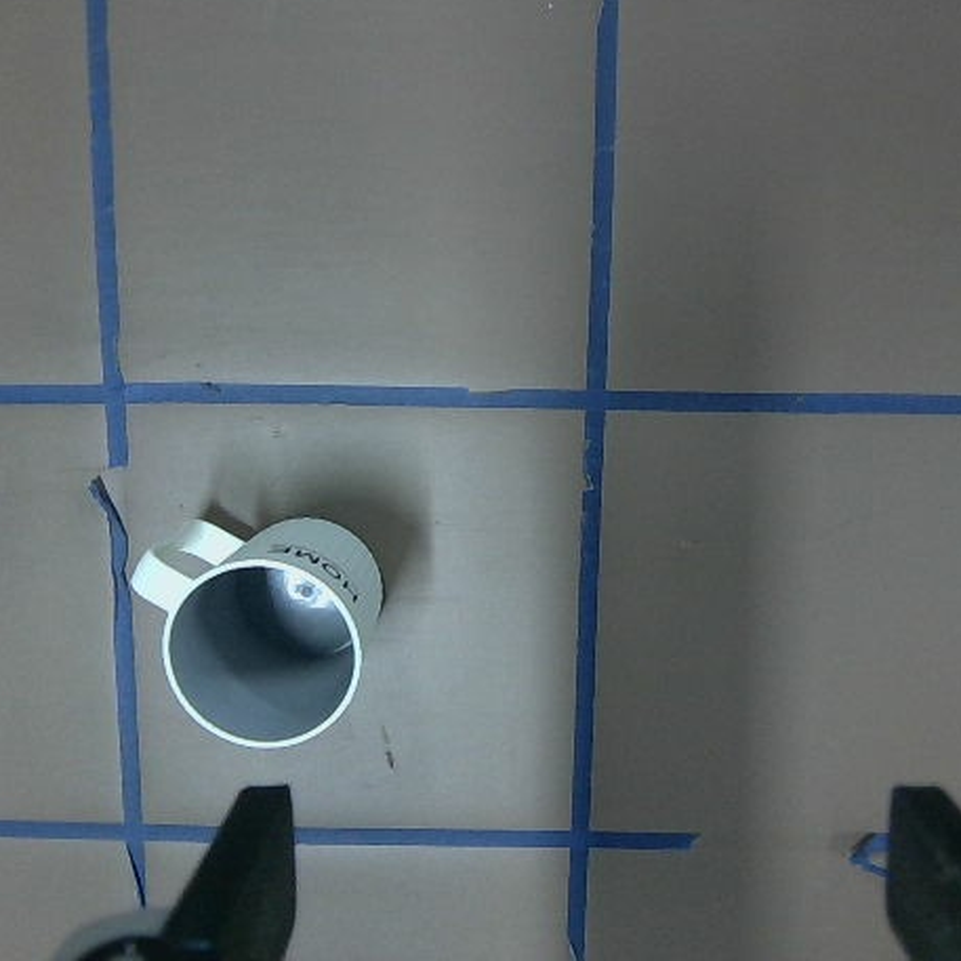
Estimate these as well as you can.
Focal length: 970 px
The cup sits 14.6 inches from the gripper's fingertips.
